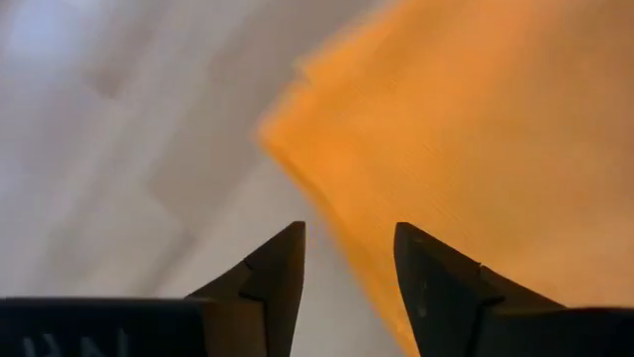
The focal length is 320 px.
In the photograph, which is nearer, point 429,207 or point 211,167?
point 429,207

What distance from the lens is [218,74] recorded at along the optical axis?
172 mm

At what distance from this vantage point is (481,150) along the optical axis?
139 millimetres

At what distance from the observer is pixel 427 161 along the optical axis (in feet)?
0.474

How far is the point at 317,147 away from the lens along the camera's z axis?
157 mm

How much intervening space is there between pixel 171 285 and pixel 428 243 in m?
0.149

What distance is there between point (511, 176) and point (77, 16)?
255 mm

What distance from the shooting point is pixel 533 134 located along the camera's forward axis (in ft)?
0.439

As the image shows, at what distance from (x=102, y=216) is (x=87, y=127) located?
5.4 cm

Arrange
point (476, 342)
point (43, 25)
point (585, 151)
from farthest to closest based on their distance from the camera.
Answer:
point (43, 25)
point (585, 151)
point (476, 342)

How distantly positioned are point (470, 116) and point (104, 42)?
0.676ft

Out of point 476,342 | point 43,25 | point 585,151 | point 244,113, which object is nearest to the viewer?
point 476,342

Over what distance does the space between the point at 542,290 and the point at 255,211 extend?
0.134m

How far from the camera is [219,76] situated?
172 millimetres

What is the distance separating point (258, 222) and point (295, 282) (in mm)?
89

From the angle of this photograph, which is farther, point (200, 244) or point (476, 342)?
point (200, 244)

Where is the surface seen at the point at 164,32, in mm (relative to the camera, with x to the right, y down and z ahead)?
(-85, -81, 181)

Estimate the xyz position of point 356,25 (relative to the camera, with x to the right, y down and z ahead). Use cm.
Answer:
(1.9, -7.3, 15.3)

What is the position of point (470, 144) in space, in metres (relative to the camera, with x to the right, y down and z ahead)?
(0.067, -0.015, 0.139)

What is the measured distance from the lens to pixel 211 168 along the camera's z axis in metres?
0.172

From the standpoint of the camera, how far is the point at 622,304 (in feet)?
0.412

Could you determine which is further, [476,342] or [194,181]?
[194,181]

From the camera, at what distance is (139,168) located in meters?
0.183
